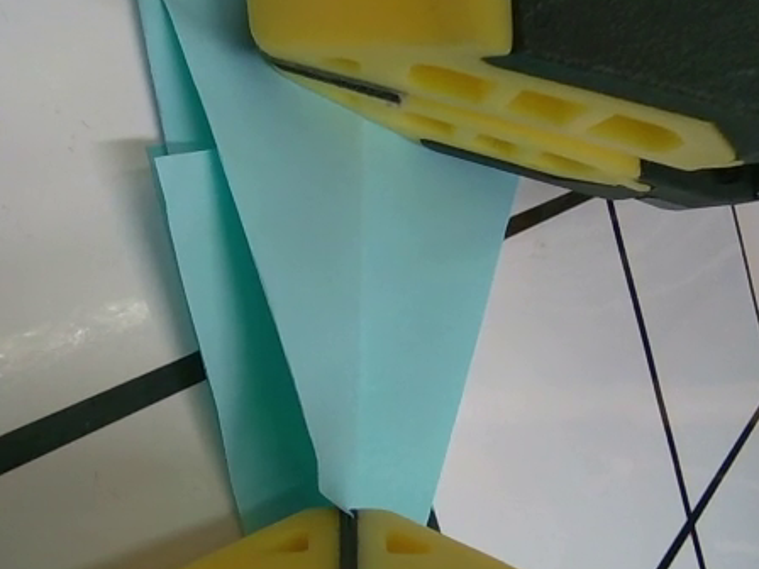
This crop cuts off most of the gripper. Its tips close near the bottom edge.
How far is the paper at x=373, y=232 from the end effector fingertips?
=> 4.9 cm.
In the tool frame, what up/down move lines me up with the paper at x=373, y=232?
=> 3.2 cm up.
